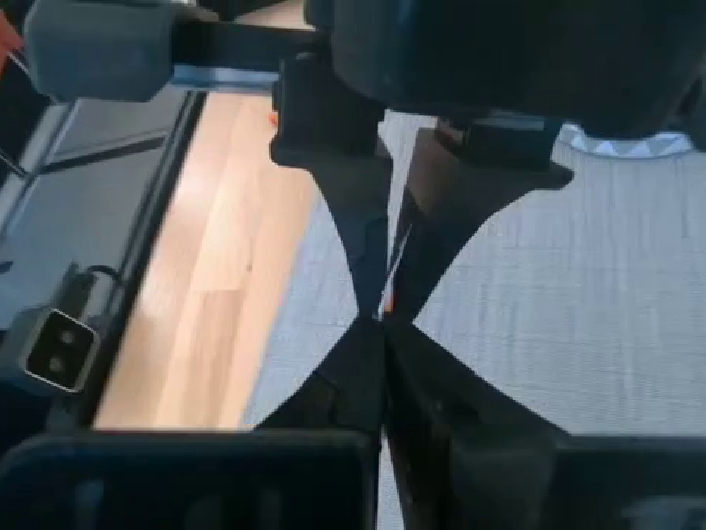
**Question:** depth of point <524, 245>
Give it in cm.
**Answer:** 27.4 centimetres.

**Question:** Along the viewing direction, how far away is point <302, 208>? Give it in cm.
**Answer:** Close to 34.5 centimetres.

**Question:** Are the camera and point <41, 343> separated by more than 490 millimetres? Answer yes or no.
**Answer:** no

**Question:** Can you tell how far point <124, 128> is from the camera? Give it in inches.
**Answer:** 83.3 inches.

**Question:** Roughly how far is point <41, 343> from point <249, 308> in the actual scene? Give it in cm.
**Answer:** I'd say 12.5 centimetres.

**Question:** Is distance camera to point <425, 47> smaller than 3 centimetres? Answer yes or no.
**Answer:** no

